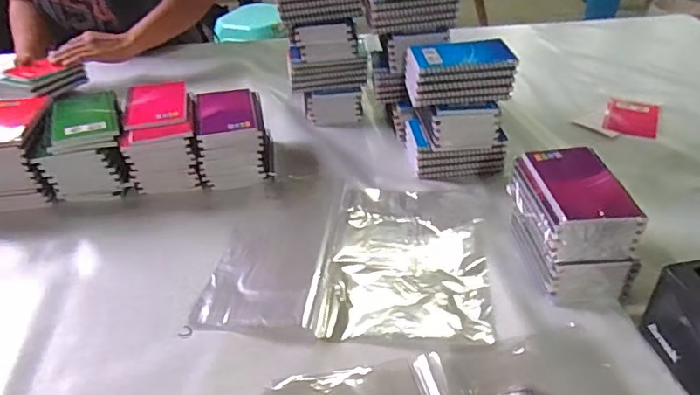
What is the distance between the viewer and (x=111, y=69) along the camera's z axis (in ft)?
3.363

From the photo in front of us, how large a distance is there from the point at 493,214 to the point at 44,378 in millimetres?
538

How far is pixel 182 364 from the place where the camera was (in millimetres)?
519

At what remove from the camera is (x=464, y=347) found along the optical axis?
526 millimetres

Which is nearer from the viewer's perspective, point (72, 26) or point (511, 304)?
point (511, 304)

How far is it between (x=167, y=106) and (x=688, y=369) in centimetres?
67.7

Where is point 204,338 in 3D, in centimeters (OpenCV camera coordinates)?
(-15.0, 14.6, 54.4)

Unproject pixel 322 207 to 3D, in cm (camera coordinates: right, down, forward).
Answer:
(-3.7, 1.3, 70.3)

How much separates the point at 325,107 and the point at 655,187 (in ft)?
1.657

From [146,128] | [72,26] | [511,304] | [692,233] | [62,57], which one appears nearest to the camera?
[511,304]

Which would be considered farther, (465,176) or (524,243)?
(465,176)

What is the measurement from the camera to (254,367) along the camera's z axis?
1.672 feet

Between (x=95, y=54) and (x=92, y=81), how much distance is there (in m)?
0.059

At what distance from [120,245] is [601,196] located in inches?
22.19

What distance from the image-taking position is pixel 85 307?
59.1 cm

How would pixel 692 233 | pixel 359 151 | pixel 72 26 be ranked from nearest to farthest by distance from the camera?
pixel 692 233, pixel 359 151, pixel 72 26

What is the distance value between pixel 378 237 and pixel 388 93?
0.263 meters

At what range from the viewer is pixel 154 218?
712mm

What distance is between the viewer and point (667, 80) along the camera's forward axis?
1089 mm

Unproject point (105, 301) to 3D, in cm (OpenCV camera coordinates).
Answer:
(-27.8, 11.8, 59.8)

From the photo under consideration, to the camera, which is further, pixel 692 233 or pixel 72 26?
pixel 72 26

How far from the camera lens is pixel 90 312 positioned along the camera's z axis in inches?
23.01

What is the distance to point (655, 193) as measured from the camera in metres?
0.708
